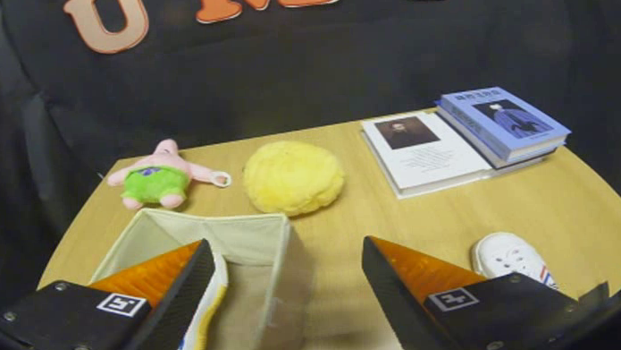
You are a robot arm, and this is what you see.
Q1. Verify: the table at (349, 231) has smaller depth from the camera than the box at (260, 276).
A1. no

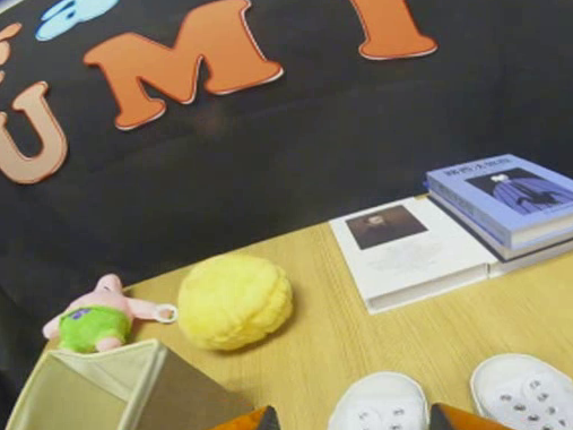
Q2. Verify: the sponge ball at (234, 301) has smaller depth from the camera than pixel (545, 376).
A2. no

